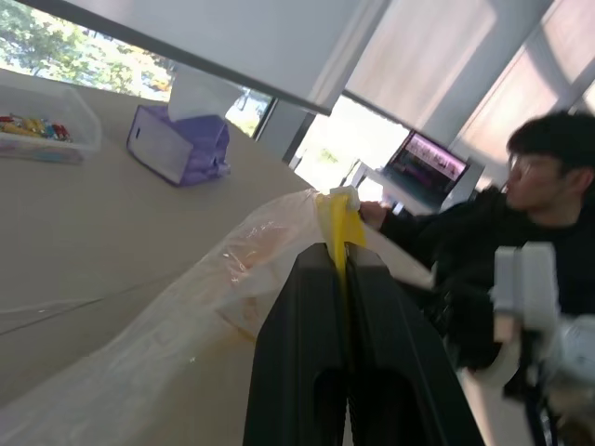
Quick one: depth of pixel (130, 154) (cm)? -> Roughly 46.6 centimetres from the viewpoint.
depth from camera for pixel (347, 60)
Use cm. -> Approximately 127.5 centimetres.
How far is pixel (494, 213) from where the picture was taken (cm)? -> Roughly 89.2 centimetres.
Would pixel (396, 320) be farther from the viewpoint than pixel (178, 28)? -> No
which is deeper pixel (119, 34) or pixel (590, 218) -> It's pixel (590, 218).
